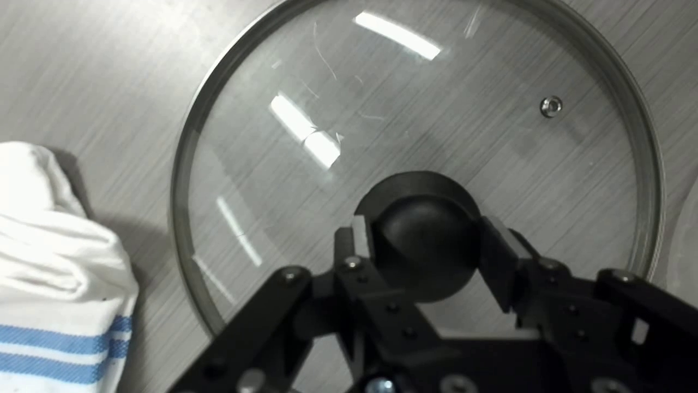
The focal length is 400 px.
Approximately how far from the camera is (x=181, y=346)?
234mm

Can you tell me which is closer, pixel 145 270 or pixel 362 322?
pixel 362 322

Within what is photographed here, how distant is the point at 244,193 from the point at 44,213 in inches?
3.67

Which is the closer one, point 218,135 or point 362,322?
point 362,322

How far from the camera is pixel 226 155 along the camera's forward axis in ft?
0.690

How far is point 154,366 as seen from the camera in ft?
0.779

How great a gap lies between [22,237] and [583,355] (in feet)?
0.738

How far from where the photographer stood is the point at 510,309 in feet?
0.454

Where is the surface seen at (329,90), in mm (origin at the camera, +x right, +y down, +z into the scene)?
(-10, -55, 203)

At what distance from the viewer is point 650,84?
195mm

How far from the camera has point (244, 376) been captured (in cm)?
8.4

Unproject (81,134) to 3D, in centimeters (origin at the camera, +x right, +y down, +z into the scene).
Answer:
(-14.2, -3.4, 21.2)

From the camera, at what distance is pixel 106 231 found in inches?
7.37

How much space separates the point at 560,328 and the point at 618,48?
0.165 metres

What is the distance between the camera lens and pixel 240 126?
0.207 metres

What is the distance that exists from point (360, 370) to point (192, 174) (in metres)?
0.147

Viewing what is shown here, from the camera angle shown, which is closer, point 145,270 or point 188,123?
point 188,123

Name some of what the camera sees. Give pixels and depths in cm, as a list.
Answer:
- dark knob (427, 220): 15.3 cm
